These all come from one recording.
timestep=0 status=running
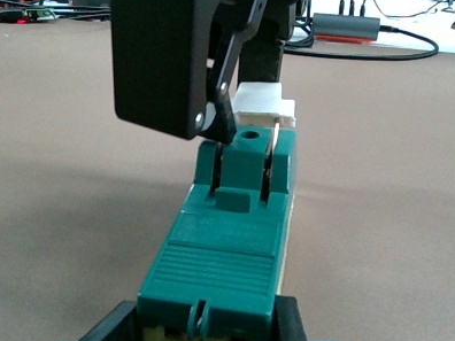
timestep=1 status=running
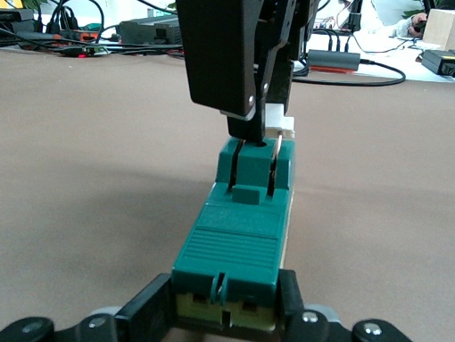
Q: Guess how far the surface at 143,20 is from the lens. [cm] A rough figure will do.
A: 75 centimeters
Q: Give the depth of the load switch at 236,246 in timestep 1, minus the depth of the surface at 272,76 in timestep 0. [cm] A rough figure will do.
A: -8 centimeters
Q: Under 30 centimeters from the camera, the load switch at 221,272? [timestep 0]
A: yes
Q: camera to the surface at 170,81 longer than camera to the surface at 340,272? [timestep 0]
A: no
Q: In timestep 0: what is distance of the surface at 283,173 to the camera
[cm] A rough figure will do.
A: 19 centimeters
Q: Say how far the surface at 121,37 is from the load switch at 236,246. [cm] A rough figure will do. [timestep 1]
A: 71 centimeters
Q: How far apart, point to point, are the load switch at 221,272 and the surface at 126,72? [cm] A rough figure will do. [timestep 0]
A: 8 centimeters
